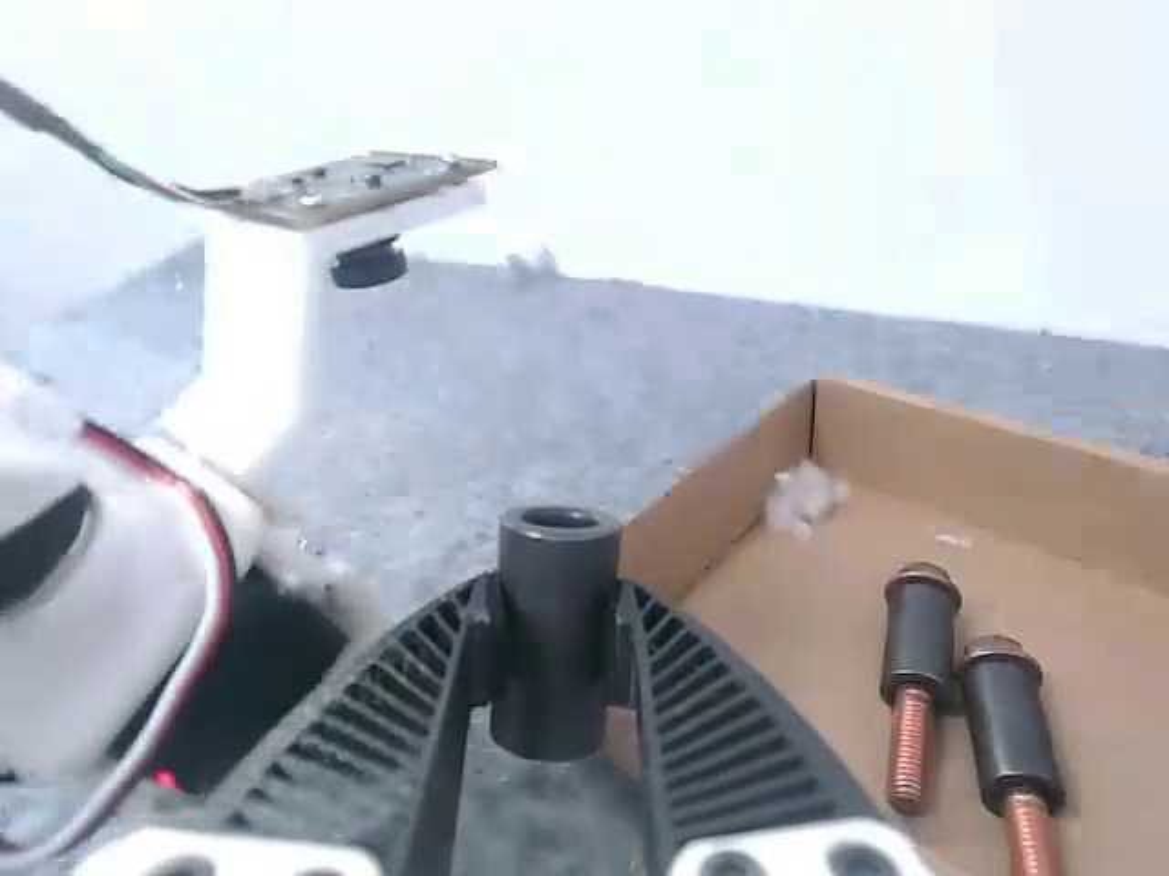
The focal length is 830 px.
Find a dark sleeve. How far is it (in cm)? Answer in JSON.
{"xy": [558, 550], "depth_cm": 11.5}
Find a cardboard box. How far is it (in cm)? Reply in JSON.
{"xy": [1023, 466], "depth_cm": 26.2}
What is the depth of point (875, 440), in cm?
29.5
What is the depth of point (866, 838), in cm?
7.4
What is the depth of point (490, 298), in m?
0.488
